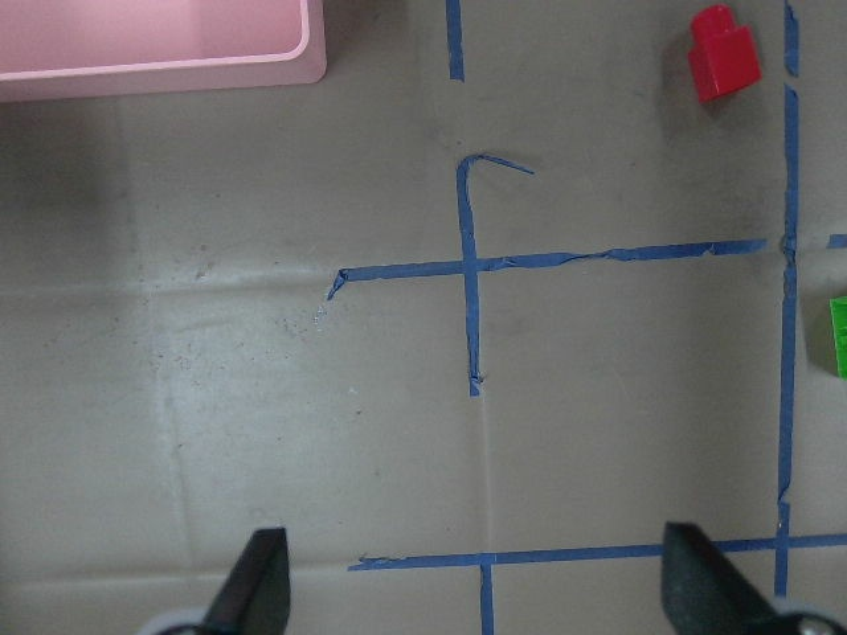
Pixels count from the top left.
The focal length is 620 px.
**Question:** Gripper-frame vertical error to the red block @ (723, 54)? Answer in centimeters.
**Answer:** 20.3 cm up

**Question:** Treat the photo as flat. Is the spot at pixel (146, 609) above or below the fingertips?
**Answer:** below

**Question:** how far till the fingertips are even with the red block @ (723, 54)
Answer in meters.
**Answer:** approx. 0.270 m

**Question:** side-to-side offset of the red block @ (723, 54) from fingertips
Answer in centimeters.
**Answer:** 18.3 cm right

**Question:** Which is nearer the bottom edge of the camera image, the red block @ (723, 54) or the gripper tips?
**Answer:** the gripper tips

